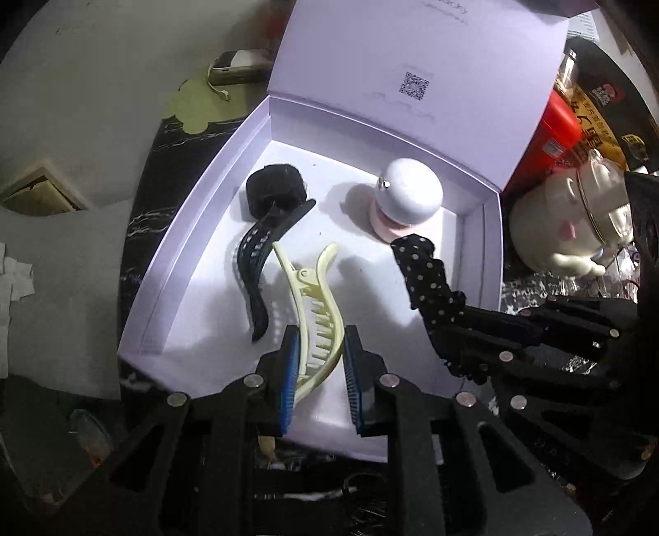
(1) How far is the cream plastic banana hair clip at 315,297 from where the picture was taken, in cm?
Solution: Roughly 12.7 centimeters.
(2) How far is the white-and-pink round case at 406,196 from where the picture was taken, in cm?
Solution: Roughly 16.1 centimeters.
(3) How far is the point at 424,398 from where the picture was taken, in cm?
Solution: Roughly 6.7 centimeters.
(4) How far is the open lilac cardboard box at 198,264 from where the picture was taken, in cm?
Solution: Roughly 18.2 centimeters.
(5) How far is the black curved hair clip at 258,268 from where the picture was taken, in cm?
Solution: Roughly 16.6 centimeters.
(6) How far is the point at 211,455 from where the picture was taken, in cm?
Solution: Roughly 4.5 centimeters.
